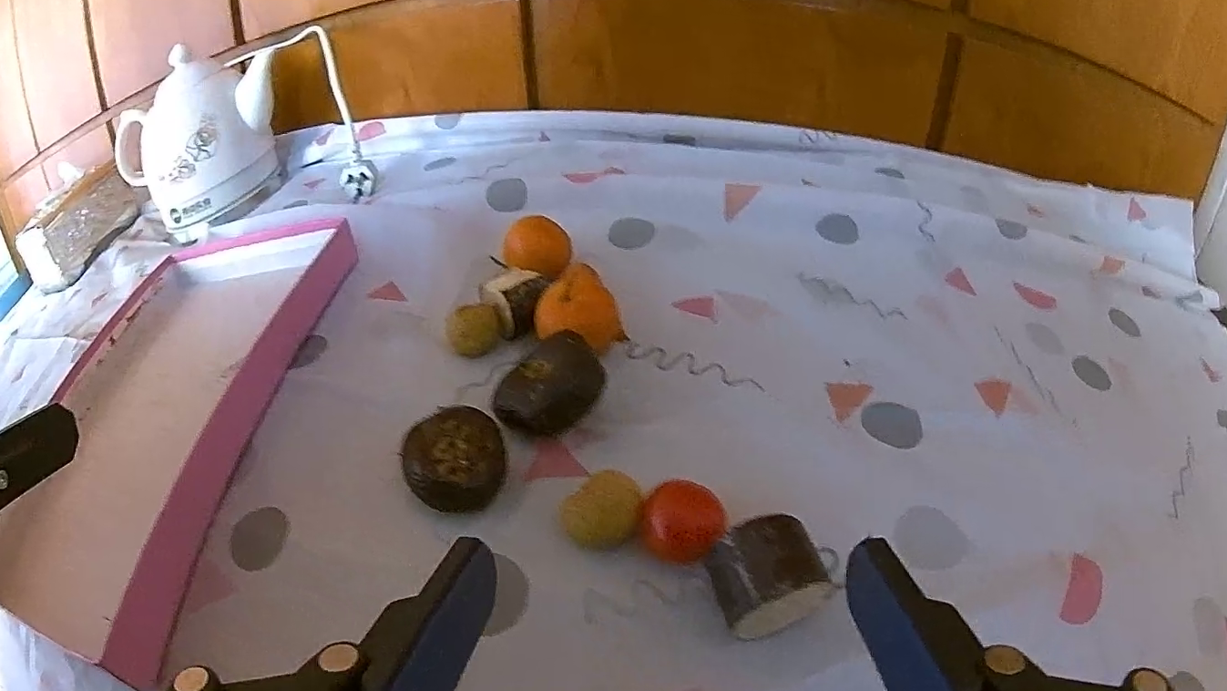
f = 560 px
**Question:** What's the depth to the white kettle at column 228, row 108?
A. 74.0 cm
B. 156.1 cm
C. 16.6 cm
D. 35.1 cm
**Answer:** D

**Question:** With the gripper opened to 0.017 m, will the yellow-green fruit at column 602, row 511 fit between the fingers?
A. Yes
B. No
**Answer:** B

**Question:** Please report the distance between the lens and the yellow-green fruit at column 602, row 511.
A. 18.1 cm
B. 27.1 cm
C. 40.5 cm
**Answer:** A

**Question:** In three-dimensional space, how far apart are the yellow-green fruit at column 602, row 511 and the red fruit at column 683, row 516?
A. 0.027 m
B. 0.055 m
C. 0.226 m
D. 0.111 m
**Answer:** A

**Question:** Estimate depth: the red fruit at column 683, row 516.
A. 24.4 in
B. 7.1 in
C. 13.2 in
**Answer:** B

